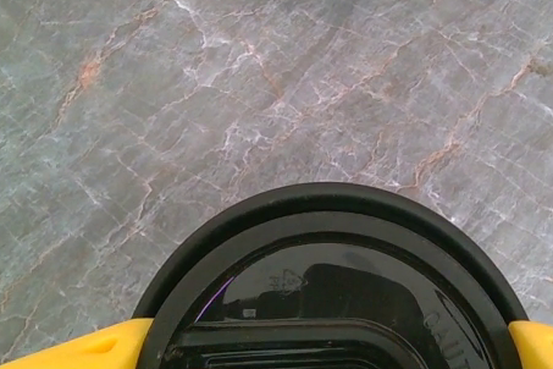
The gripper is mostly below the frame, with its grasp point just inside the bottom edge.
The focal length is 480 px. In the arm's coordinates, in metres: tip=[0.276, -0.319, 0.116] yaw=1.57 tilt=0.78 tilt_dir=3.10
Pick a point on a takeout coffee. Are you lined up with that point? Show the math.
Takeout coffee: at (333, 270)
Going straight down, the gripper lands at: (333, 351)
Gap right in the image ≈ 0.000 m
Gap up in the image ≈ 0.015 m
Image right, in the arm's axes = (cos(yaw), sin(yaw)) = (cos(1.57), sin(1.57)) = (0.001, 1.000)
Image up, in the arm's axes = (-sin(yaw), cos(yaw)) = (-1.000, 0.001)
Move = gap right · image right + gap up · image up = 0.000 · (0.001, 1.000) + 0.015 · (-1.000, 0.001) = (-0.015, 0.000) m
Goal = tip + move = (0.276, -0.319) + (-0.015, 0.000) = (0.261, -0.319) m
Length of the move = √((-0.015)² + 0.000²) = 0.015 m
Lined up (within 0.02 m)? 0.015 < 0.02, so yes
